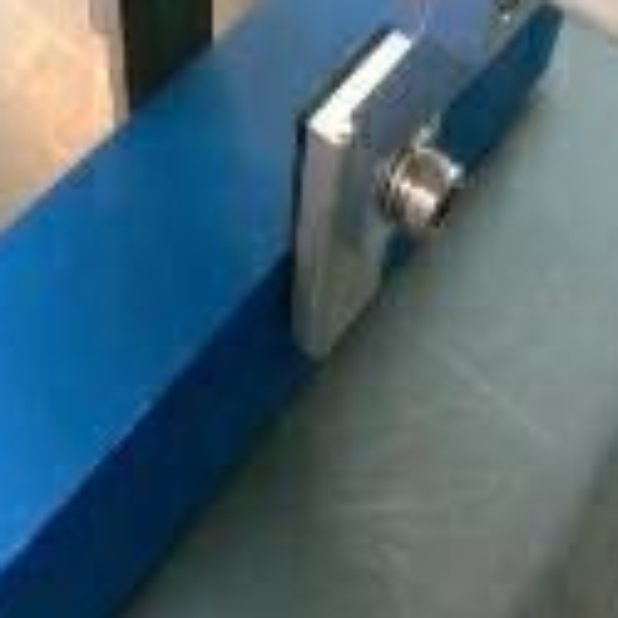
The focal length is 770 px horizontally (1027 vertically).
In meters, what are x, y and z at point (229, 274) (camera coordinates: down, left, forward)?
(-0.004, 0.014, 0.135)

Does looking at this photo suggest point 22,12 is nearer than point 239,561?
No

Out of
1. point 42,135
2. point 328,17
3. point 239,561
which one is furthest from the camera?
point 42,135

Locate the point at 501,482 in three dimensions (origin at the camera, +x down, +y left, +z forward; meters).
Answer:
(0.026, -0.038, 0.159)

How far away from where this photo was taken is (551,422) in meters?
0.167

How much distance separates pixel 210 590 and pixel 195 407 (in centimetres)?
2.8

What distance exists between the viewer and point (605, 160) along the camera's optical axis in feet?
0.682

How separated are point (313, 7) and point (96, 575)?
102 mm

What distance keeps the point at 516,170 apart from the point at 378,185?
0.284 feet

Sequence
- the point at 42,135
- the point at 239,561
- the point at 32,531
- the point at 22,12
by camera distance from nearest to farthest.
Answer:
the point at 32,531, the point at 239,561, the point at 42,135, the point at 22,12

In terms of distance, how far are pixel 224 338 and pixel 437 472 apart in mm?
52

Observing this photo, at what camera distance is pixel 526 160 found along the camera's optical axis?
205 mm

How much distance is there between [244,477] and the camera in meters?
0.153

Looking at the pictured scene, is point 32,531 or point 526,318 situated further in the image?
point 526,318

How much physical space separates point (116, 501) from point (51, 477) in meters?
0.014

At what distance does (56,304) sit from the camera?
129 millimetres

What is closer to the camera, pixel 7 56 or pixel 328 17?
pixel 328 17

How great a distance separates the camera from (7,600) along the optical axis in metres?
0.108

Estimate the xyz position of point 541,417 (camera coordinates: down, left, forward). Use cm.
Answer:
(1.7, -4.8, 16.7)

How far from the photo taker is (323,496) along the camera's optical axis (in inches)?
6.00

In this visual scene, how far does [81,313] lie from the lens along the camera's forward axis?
0.421 ft

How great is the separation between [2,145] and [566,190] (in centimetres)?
14.1

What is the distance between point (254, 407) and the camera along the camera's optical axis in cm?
15.3
